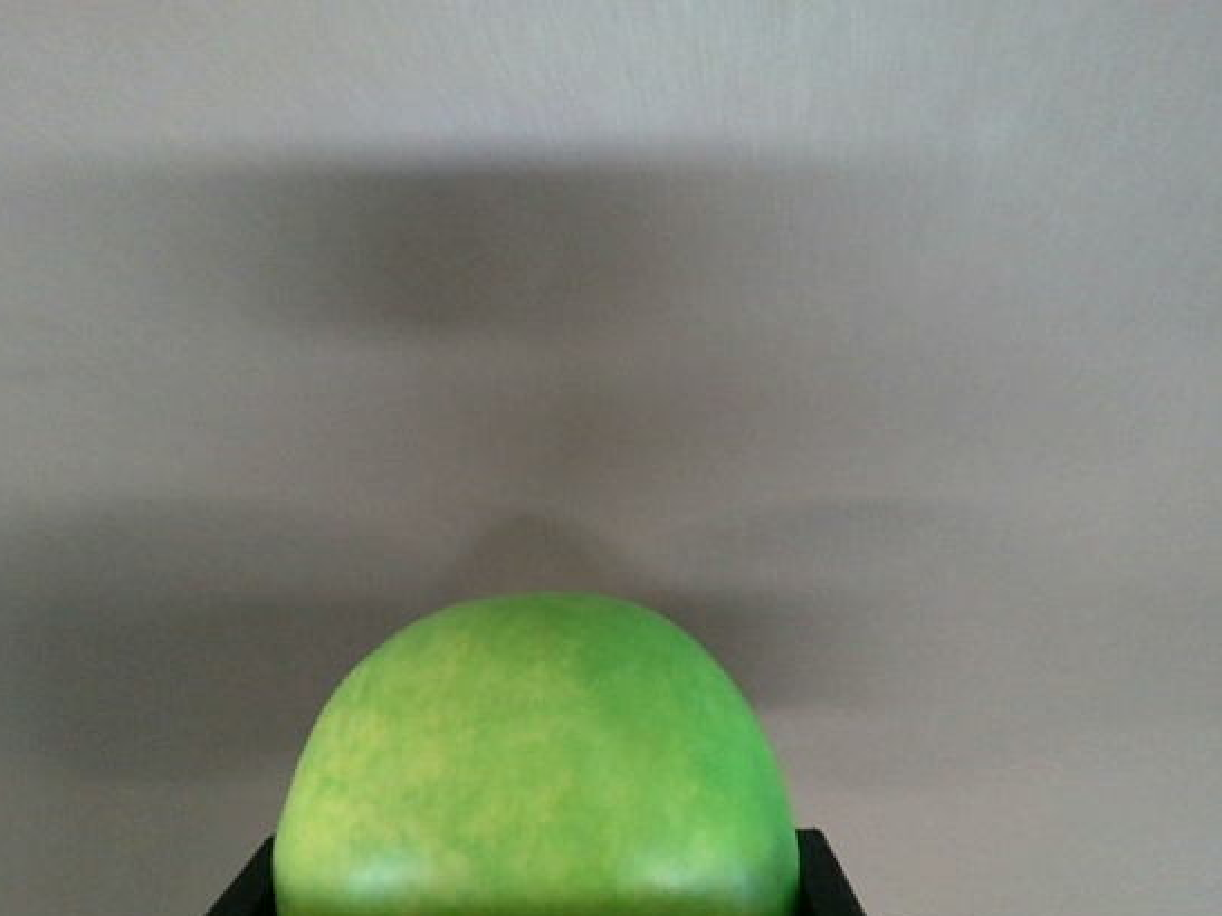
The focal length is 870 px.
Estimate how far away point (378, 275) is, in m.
0.179
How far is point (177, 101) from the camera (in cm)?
16.6
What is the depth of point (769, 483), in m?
0.196
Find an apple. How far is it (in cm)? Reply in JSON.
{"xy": [537, 859], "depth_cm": 10.9}
